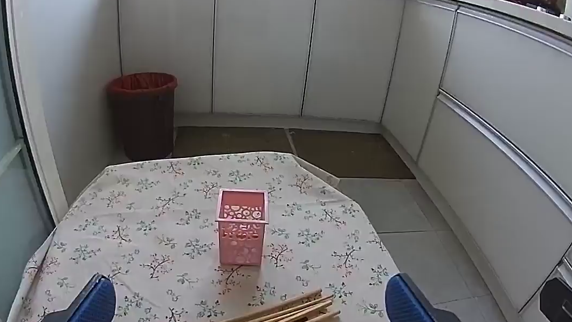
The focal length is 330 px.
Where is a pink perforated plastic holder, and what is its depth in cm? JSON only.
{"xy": [242, 226], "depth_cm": 48.0}
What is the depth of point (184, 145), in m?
1.363
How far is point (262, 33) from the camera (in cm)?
124.3
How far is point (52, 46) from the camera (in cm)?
68.9
